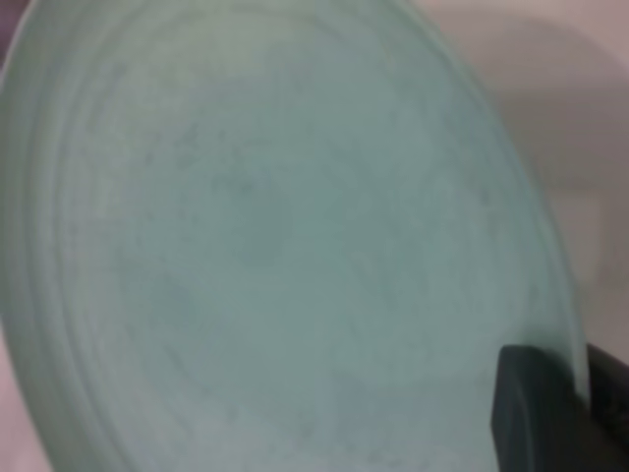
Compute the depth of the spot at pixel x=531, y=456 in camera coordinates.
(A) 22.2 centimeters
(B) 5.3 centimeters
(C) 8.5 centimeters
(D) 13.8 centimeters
(C) 8.5 centimeters

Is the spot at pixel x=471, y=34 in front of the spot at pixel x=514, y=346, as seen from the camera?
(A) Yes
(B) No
(B) No

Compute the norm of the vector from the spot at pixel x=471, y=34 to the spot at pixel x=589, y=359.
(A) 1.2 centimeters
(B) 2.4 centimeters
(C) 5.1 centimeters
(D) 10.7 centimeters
(D) 10.7 centimeters

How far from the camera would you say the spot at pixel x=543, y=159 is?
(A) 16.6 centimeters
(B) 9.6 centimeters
(A) 16.6 centimeters

